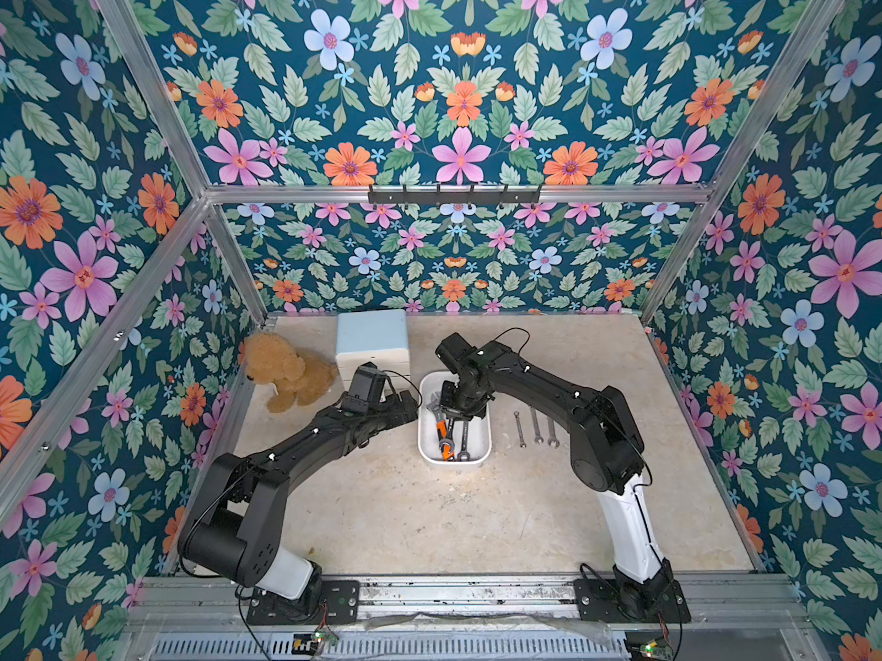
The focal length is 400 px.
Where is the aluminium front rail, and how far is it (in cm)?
(157, 617), 74.0 cm
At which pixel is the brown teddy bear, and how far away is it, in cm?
(295, 375), 92.2 cm
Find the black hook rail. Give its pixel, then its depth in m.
(472, 196), 0.940 m
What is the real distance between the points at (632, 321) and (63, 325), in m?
1.324
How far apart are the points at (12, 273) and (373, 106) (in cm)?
65.3
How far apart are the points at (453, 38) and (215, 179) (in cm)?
60.4
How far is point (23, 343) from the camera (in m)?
0.562
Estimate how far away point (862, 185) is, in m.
0.641
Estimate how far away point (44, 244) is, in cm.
59.0
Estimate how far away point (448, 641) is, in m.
0.716
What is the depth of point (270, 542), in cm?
46.7
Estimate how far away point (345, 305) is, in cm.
124.4
